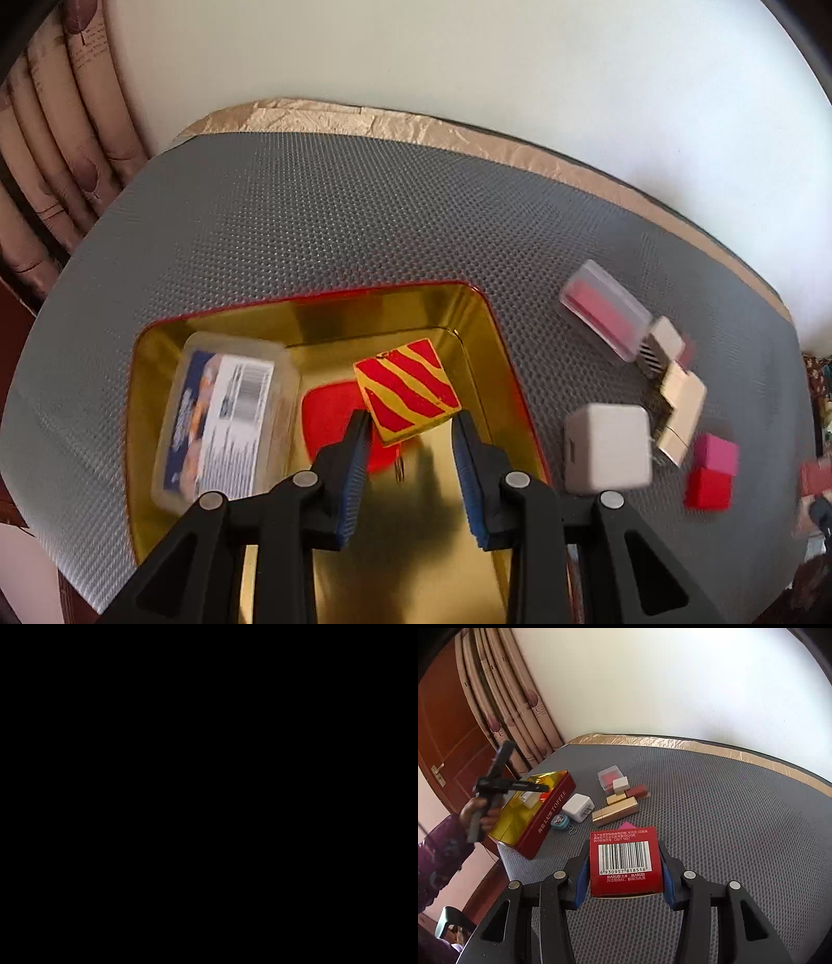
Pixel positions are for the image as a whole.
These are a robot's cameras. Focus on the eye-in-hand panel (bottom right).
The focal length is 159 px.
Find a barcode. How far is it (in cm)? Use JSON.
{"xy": [625, 853], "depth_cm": 9.3}
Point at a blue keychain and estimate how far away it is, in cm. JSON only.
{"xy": [559, 822], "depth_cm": 30.5}
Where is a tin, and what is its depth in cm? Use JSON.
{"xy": [547, 814], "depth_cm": 32.0}
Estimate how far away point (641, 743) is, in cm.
52.2
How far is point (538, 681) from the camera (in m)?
0.628
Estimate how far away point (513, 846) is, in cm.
24.2
